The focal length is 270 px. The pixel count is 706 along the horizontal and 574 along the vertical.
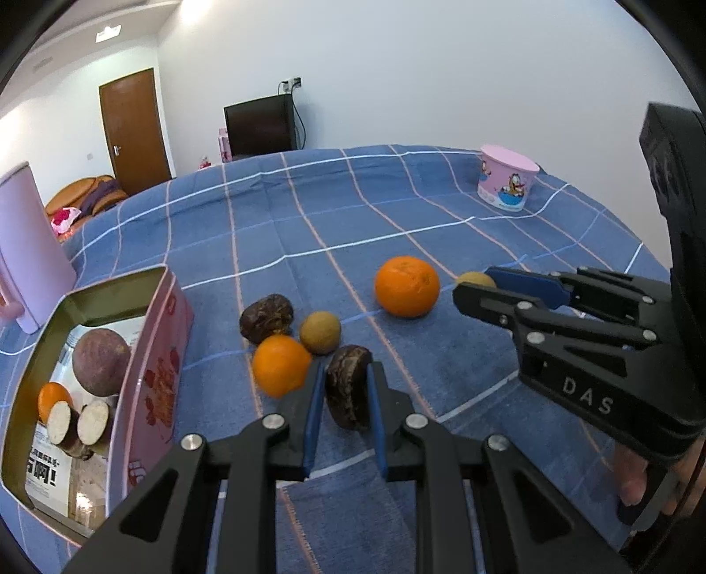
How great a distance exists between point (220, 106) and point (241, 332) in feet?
8.59

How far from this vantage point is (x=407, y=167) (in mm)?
378

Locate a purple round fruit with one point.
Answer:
[100, 362]

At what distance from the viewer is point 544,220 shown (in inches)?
13.24

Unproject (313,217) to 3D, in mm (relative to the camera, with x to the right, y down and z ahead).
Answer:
(-39, -102, 315)

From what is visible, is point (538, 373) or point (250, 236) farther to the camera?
point (250, 236)

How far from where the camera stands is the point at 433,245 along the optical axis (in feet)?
0.86

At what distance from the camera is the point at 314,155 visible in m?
0.35

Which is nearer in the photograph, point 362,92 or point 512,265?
point 512,265

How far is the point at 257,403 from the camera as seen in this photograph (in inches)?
5.64

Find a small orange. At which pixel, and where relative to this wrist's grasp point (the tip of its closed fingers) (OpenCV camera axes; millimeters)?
(280, 370), offset (-33, 0, 1)

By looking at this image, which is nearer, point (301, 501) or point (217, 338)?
point (301, 501)

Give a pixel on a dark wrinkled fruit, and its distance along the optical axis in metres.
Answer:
(349, 387), 0.111 metres

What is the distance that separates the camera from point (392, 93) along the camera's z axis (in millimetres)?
968

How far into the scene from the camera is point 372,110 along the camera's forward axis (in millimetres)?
1088

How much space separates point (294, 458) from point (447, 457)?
4.3 cm

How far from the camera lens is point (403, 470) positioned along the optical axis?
2.59 inches

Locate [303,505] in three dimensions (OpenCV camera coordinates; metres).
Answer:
(-0.020, 0.097, 0.101)

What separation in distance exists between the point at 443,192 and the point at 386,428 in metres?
0.40

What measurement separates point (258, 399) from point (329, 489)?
0.07m
